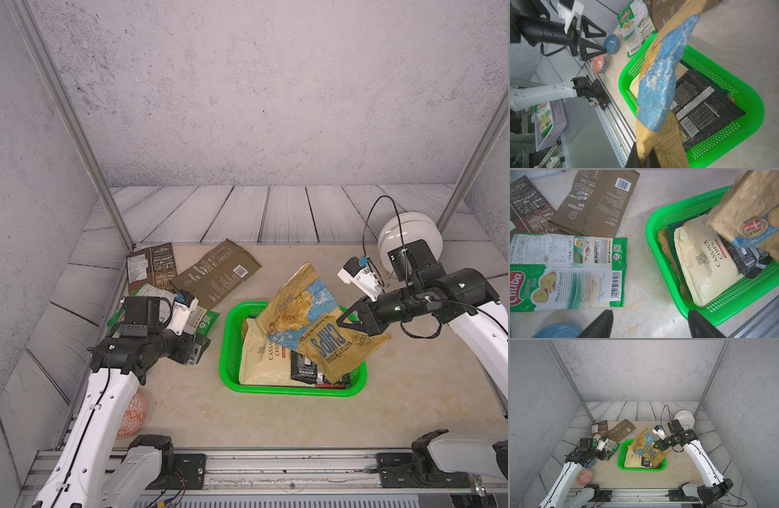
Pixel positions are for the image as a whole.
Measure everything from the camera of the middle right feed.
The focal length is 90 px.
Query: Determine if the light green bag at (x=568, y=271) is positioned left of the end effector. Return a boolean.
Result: true
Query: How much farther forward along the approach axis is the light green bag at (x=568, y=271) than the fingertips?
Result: 14.4 centimeters
